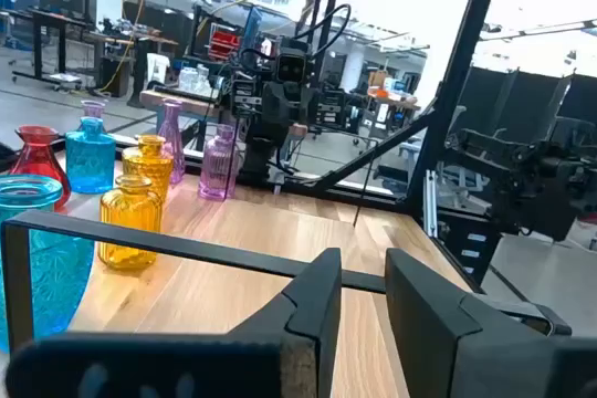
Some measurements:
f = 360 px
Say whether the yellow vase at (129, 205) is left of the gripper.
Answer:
Yes
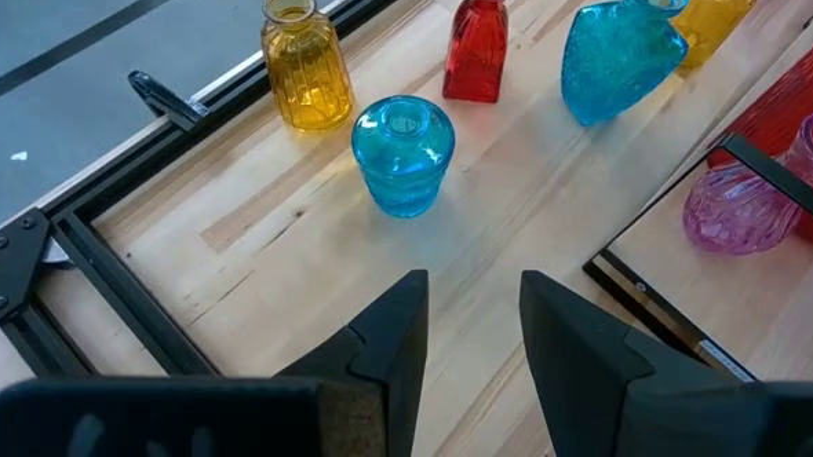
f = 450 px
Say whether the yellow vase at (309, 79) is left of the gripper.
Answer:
Yes
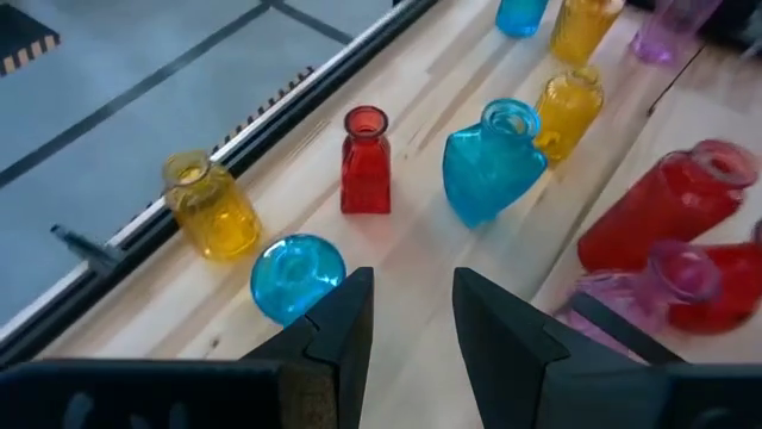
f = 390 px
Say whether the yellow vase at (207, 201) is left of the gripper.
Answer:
Yes
